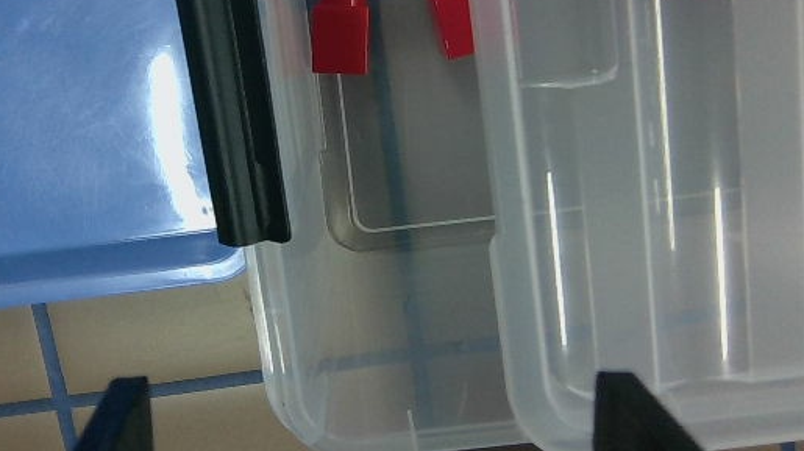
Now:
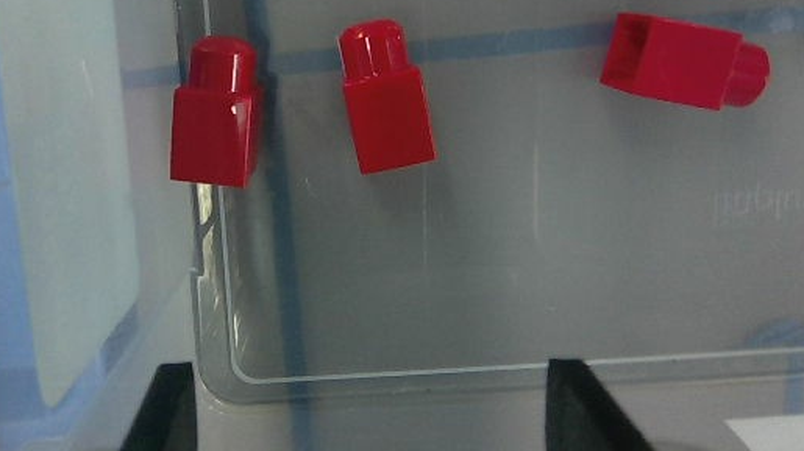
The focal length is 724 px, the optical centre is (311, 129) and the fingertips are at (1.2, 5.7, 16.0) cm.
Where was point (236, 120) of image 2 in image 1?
[357, 24]
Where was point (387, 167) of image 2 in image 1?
[466, 50]
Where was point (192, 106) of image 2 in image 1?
[325, 16]
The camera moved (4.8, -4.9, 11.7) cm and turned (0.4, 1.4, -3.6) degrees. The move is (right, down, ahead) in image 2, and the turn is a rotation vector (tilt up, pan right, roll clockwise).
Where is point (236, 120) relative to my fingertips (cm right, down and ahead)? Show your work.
In image 1: (357, 24)
Lens distortion: small
Without the rotation = (357, 24) rotated by (-0.4, -1.4, 3.6) degrees = (346, 32)
Shift in x = 346 - 236 = 110 px
Pixels from centre = 346 - 311 = 35 px
Depth = (focal length · move right - pixels from centre · move ahead) / shift = (724 · 4.8 - 35 · 11.7) / 110 = (3475.2 - 409.5) / 110 = 3065.7 / 110 = 27.9 cm
Right of the camera = (x - centre x) · depth / focal length = (236 - 311) · 27.9 / 724 = -2.9 cm
Down from the camera = (y - centre y) · depth / focal length = (120 - 129) · 27.9 / 724 = -0.3 cm
Offset = (right, down, depth) - fingertips = (-2.9, -0.3, 27.9) - (1.2, 5.7, 16.0) = (-4.1, -6.0, 11.9) cm
Between the fingers? no
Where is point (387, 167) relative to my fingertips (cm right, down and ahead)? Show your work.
In image 1: (466, 50)
Lens distortion: small
Without the rotation = (466, 50) rotated by (-0.4, -1.4, 3.6) degrees = (452, 65)
Shift in y = 65 - 167 = -102 px
Pixels from centre = 65 - 129 = -64 px
Depth = (focal length · move down - pixels from centre · move ahead) / shift = (724 · (-4.9) - (-64) · 11.7) / (-102) = (-3547.6 - (-748.8)) / (-102) = -2798.8 / (-102) = 27.4 cm
Right of the camera = (x - centre x) · depth / focal length = (387 - 311) · 27.4 / 724 = 2.9 cm
Down from the camera = (y - centre y) · depth / focal length = (167 - 129) · 27.4 / 724 = 1.4 cm
Offset = (right, down, depth) - fingertips = (2.9, 1.4, 27.4) - (1.2, 5.7, 16.0) = (1.7, -4.3, 11.4) cm
Between the fingers? no
